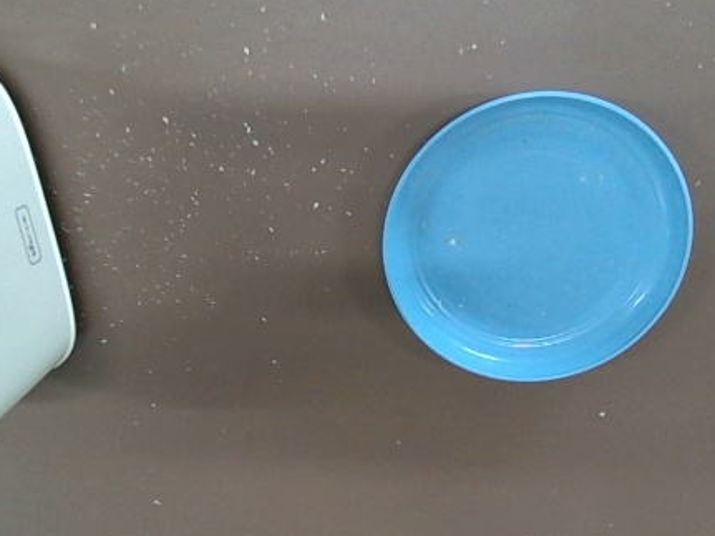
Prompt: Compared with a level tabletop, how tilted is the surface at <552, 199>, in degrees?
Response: 2

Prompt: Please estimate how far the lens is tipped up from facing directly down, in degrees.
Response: 22

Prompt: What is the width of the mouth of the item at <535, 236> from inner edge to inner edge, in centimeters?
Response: 19

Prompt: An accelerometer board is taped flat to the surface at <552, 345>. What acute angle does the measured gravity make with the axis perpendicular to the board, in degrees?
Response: 26

